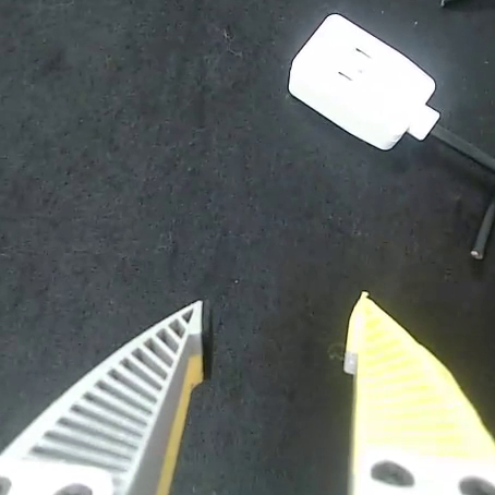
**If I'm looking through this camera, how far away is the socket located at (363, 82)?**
0.18m.

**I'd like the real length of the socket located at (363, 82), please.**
0.06m.

